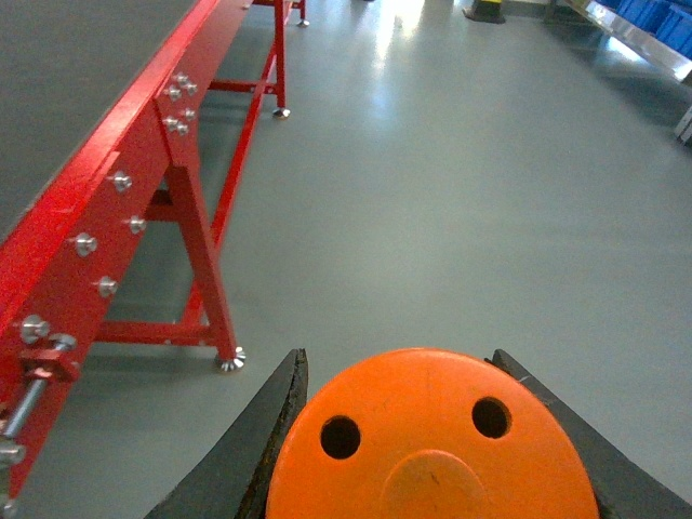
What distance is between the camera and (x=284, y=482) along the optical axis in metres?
0.061

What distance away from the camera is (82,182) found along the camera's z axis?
0.386 metres

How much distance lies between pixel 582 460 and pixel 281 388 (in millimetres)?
49

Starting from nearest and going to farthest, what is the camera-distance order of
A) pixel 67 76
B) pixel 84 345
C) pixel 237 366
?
pixel 84 345, pixel 67 76, pixel 237 366

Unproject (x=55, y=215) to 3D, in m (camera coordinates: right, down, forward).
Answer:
(-0.243, -0.045, 0.352)

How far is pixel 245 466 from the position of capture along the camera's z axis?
2.47 inches

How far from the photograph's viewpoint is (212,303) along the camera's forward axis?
96.5cm

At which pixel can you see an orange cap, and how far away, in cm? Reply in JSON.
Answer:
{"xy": [433, 443], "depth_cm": 6.2}

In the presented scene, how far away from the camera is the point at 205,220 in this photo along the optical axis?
0.787 metres

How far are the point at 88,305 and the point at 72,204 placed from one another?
0.288 feet

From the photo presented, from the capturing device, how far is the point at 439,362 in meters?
0.068

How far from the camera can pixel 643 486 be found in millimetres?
66

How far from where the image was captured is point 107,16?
67.2cm

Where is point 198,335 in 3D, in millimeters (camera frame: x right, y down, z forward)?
(-390, 165, 1094)

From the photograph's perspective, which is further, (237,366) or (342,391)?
(237,366)

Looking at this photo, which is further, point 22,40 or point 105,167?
point 22,40

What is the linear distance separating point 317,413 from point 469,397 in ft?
0.077

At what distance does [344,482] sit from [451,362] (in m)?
0.024
